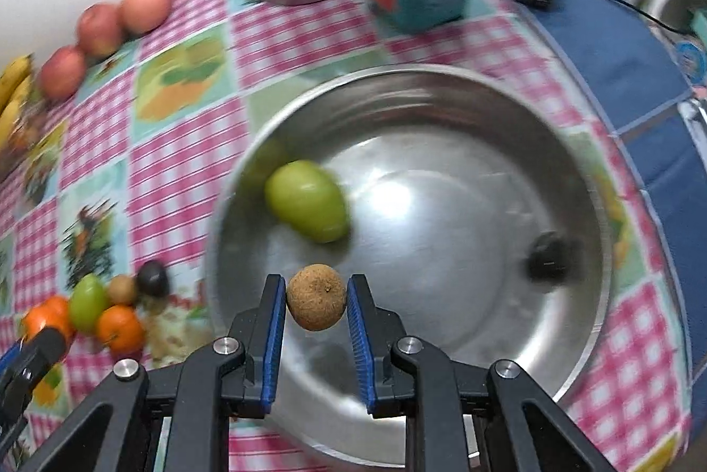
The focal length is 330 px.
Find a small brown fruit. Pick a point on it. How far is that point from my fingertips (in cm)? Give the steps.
Where the fingertips would meet: pixel (315, 291), depth ≈ 12.9 cm
Small brown fruit: pixel (317, 304), depth ≈ 12.2 cm
Ahead = object depth - fingertip depth = 12.2 - 12.9 = -0.7 cm
Right of the fingertips ≈ 0.1 cm
Down from the fingertips ≈ 0.4 cm
Straight-line distance = √(ahead² + right² + down²) = √((-0.7)² + 0.1² + 0.4²) = 0.8 cm
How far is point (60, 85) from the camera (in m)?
0.330
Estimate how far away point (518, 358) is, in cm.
14.4
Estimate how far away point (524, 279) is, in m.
0.160
